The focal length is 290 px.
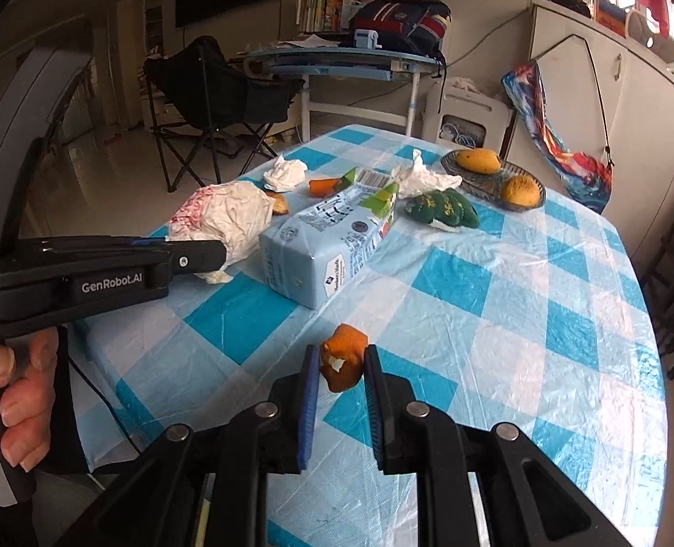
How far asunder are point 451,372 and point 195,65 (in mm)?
1036

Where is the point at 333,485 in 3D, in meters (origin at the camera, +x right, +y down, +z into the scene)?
(-0.002, 0.094, 0.104)

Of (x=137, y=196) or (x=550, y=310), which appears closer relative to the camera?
(x=550, y=310)

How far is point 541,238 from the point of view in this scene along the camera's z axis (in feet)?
0.838

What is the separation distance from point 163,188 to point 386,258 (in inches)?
55.93

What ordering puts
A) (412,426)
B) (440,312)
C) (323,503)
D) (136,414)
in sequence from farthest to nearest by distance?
(440,312) > (136,414) > (323,503) > (412,426)

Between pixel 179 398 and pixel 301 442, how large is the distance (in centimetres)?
10.1

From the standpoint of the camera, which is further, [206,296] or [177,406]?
[206,296]

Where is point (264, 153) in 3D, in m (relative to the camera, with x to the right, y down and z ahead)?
(-0.352, -0.579, 1.293)

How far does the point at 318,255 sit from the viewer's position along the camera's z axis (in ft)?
0.497

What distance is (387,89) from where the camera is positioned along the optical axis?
4.088ft

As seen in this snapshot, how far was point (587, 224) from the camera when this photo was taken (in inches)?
11.33

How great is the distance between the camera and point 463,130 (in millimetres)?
1045

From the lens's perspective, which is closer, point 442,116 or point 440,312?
point 440,312

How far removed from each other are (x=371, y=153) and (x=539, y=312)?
292mm

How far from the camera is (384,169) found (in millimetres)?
339

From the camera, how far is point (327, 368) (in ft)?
0.361

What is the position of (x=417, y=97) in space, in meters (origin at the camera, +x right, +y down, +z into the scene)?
(0.357, -0.801, 1.105)

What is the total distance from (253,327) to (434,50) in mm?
1159

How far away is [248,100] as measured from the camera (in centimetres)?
85.1

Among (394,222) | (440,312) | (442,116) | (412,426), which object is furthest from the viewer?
(442,116)

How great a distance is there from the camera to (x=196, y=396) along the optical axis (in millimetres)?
131

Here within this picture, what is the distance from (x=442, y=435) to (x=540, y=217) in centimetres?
33.5
